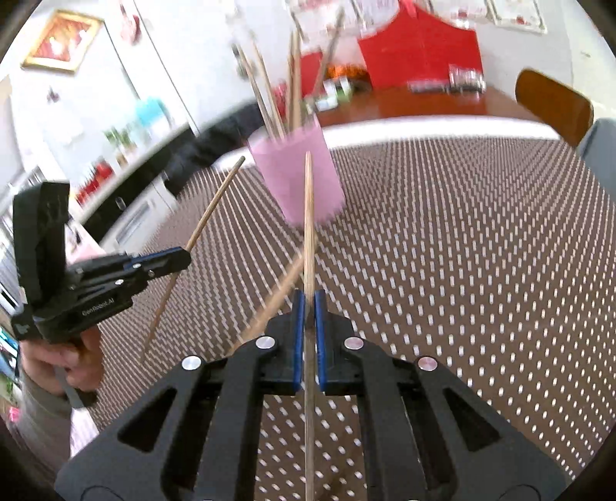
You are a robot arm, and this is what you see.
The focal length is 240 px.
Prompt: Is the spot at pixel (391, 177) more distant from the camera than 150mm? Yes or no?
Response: yes

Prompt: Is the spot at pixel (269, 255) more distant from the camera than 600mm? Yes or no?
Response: no

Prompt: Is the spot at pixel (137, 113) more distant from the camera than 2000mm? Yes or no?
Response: no

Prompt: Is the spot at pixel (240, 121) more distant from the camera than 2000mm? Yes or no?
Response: no

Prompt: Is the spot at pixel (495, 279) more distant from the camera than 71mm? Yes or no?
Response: yes

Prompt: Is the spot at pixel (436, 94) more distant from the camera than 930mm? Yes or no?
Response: no

